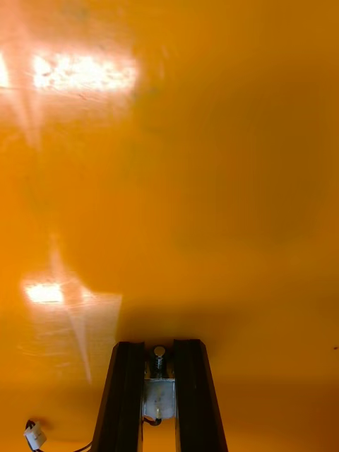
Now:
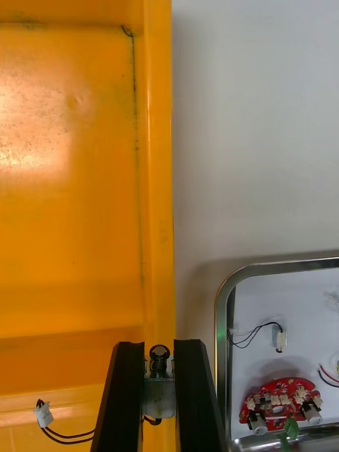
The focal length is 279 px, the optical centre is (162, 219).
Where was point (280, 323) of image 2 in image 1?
out of view
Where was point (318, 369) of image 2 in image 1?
out of view
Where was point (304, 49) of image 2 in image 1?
out of view
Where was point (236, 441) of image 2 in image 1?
out of view
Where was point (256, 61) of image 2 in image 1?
out of view
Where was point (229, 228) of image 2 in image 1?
out of view
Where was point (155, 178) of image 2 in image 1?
out of view
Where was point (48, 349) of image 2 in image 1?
out of view
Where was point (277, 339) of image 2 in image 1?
out of view
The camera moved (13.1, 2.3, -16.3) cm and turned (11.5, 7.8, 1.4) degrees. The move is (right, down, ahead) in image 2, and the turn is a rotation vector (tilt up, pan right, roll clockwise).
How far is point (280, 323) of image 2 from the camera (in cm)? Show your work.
In image 1: out of view, so can't triangulate
Depth ≈ 29.6 cm
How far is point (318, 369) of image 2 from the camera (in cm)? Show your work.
In image 1: out of view, so can't triangulate
Depth ≈ 31.7 cm
